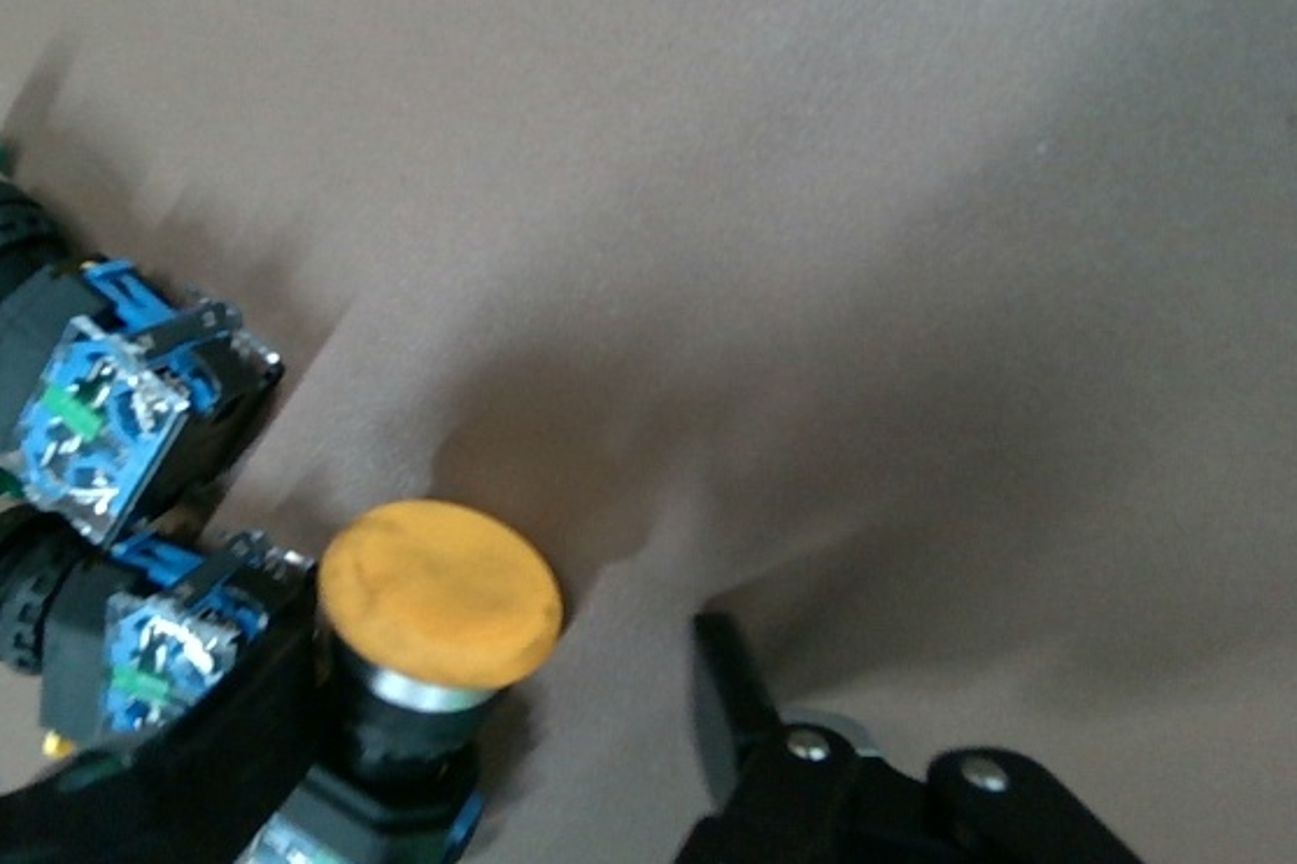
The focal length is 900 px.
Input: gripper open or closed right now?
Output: It looks open, with a wide gap between the fingers.
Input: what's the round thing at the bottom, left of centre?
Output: It's a push button with a yellow-orange cap.
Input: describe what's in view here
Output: A plain grey-brown surface fills most of the frame, with soft shadows across it. Along the left and bottom left are black and blue switch-like parts with clear covers, one with a round yellow-orange cap on top. Black gripper parts with screws come in from the bottom edge.
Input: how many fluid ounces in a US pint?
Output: 16 fluid ounces
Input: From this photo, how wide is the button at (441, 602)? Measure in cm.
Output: The real width of the button at (441, 602) is roughly 3.7 cm.
